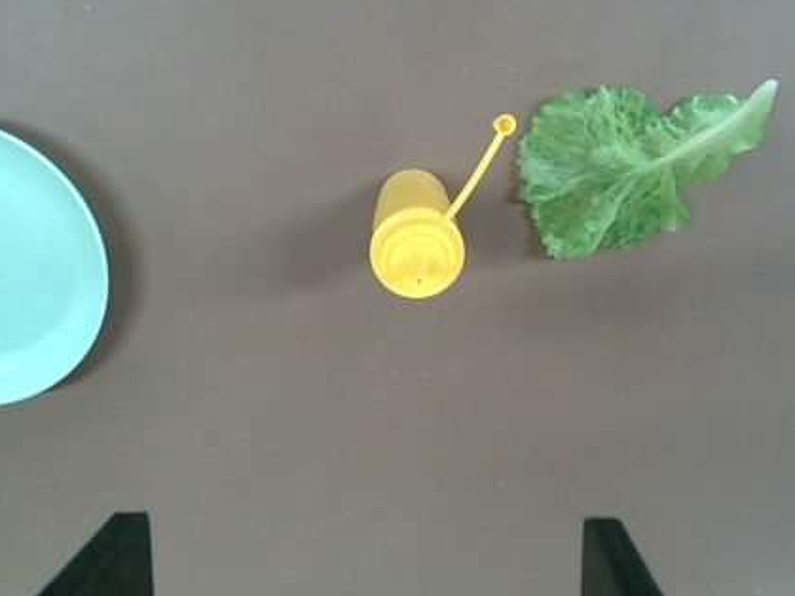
Q: If the gripper moves 50 centimetres in the direction it points, is it still short of the yellow squeeze bottle seen at x=414, y=234, or not?
(a) No
(b) Yes
A: (a) No
Q: Does the TCP fall short of the lettuce seen at x=604, y=160 after 43 centimetres along its heading?
(a) No
(b) Yes
A: (a) No
Q: Horizontal alignment with the lettuce seen at x=604, y=160 requires moving which way, left or right?
(a) right
(b) left
A: (a) right
